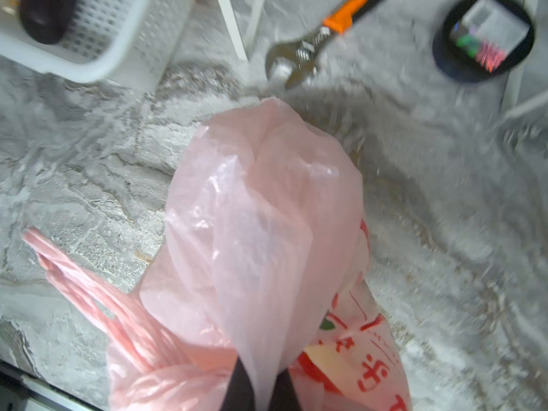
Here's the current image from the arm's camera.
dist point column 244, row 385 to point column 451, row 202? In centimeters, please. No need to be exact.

28 centimeters

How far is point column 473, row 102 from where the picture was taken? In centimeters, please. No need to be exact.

27 centimeters

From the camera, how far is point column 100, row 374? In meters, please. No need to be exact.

0.27 meters

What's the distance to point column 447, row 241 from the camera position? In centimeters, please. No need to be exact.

26 centimeters

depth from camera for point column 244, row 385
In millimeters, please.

66 millimeters

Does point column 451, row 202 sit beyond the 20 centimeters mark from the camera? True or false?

True

